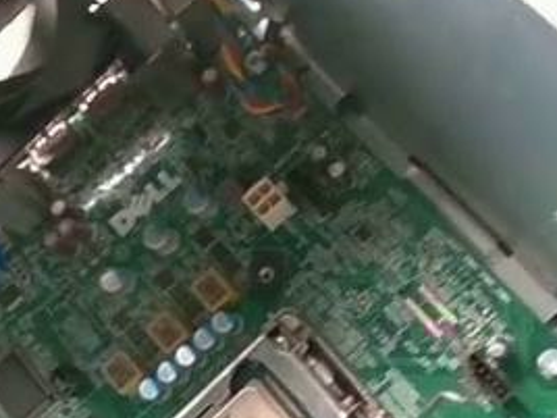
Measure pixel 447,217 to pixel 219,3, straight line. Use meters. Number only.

0.100

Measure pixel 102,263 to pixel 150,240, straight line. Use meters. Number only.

0.022

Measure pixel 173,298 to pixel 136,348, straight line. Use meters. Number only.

0.019

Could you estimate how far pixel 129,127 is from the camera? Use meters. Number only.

0.279

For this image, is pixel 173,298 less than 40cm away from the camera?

Yes.

